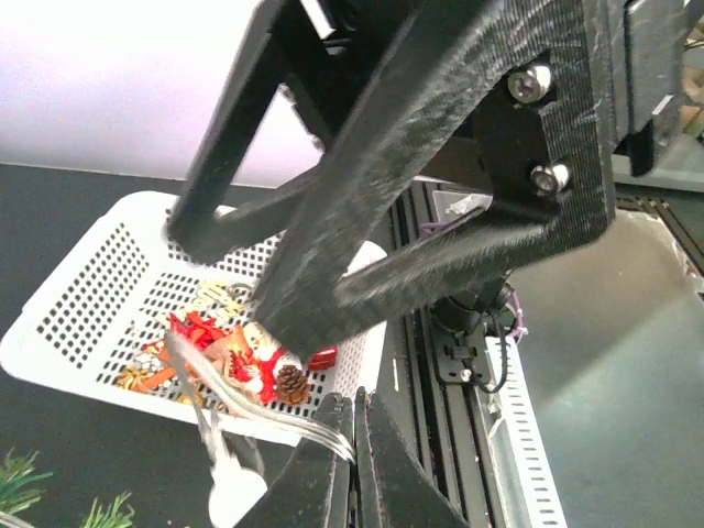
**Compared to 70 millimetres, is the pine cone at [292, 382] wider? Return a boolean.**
False

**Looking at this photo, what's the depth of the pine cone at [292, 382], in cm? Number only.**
47.4

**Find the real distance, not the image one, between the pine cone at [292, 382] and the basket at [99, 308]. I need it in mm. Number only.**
243

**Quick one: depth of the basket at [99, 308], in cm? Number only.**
50.0

